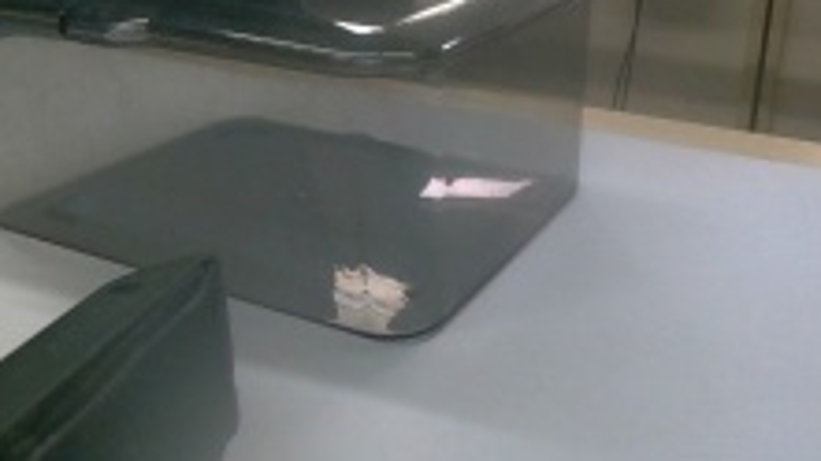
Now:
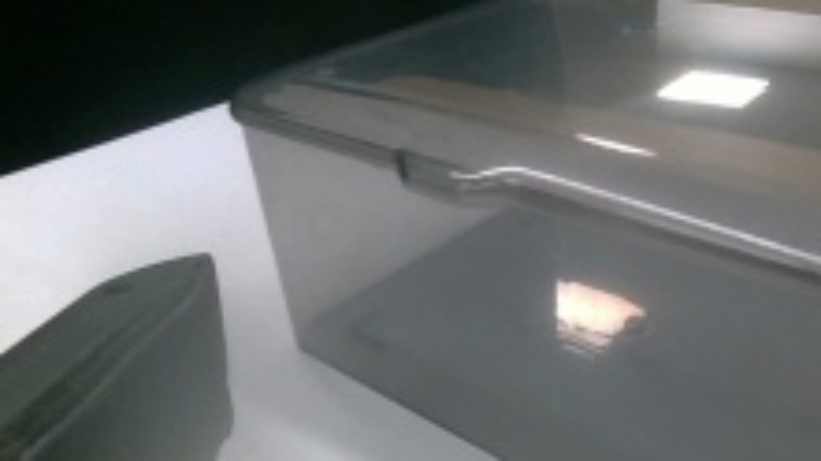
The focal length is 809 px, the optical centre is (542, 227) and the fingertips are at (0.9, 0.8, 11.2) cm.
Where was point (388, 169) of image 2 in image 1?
[55, 35]
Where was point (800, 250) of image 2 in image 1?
[319, 47]
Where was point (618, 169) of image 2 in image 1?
[223, 15]
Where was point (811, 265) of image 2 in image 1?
[325, 55]
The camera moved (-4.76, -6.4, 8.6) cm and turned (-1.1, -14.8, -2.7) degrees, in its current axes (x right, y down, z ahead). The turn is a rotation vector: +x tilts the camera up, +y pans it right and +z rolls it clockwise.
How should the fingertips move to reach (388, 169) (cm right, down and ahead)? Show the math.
In image 1: (55, 35)
Lens distortion: small
Without the rotation = (55, 35) rotated by (1.1, 14.8, 2.7) degrees = (313, 24)
Parallax in y = 24 - 169 = -145 px
Pixels from centre = 24 - 227 = -203 px
Depth = (focal length · move down - pixels from centre · move ahead) / parallax = (809 · (-6.4) - (-203) · 8.6) / (-145) = (-5177.6 - (-1745.8)) / (-145) = -3431.8 / (-145) = 23.7 cm
Right of the camera = (x - centre x) · depth / focal length = (388 - 542) · 23.7 / 809 = -4.5 cm
Down from the camera = (y - centre y) · depth / focal length = (169 - 227) · 23.7 / 809 = -1.7 cm
From the fingertips = (right, down, depth) - fingertips = (-4.5, -1.7, 23.7) - (0.9, 0.8, 11.2) = (-5.4, -2.5, 12.5) cm
Would closing now pinch that exact spot? no
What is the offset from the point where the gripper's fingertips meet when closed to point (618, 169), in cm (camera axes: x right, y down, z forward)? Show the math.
In image 1: (223, 15)
Lens distortion: small
Without the rotation = (223, 15) rotated by (1.1, 14.8, 2.7) degrees = (455, 3)
Parallax in y = 3 - 169 = -166 px
Pixels from centre = 3 - 227 = -224 px
Depth = (focal length · move down - pixels from centre · move ahead) / parallax = (809 · (-6.4) - (-224) · 8.6) / (-166) = (-5177.6 - (-1926.4)) / (-166) = -3251.2 / (-166) = 19.6 cm
Right of the camera = (x - centre x) · depth / focal length = (618 - 542) · 19.6 / 809 = 1.8 cm
Down from the camera = (y - centre y) · depth / focal length = (169 - 227) · 19.6 / 809 = -1.4 cm
From the fingertips = (right, down, depth) - fingertips = (1.8, -1.4, 19.6) - (0.9, 0.8, 11.2) = (0.9, -2.2, 8.4) cm
Would closing now pinch that exact spot? no
